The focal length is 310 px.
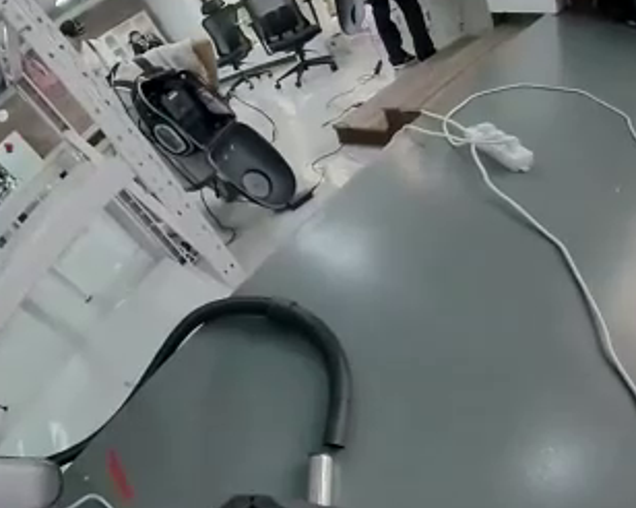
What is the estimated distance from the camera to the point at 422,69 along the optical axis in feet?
6.435

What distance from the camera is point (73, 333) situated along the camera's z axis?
0.977 metres

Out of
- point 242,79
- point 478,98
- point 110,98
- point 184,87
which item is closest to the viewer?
point 110,98

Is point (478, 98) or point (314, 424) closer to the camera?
point (314, 424)

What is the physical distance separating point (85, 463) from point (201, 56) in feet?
5.379

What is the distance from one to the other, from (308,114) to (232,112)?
3.699ft

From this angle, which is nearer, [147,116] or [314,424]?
[314,424]

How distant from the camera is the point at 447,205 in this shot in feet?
2.225

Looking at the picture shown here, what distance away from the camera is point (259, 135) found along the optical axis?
1476 mm

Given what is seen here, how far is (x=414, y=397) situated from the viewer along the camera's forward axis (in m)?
0.415

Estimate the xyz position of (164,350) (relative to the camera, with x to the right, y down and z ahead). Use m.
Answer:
(-0.360, 0.216, 0.644)

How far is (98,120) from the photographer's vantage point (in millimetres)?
443

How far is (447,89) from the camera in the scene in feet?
4.533

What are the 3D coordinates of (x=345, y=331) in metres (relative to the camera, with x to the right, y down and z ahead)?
(0.051, 0.131, 0.530)

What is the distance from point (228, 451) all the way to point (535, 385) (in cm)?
47.9

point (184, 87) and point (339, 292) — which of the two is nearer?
point (339, 292)

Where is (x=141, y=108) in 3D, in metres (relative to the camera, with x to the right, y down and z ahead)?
(-0.675, -0.628, 1.132)

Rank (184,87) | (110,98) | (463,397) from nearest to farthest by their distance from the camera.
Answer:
(463,397) → (110,98) → (184,87)

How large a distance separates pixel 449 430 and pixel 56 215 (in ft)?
2.292

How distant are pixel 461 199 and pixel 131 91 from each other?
1.272 meters

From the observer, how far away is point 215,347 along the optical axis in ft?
1.933

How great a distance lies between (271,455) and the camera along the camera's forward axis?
401mm

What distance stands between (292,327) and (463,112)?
0.866 metres
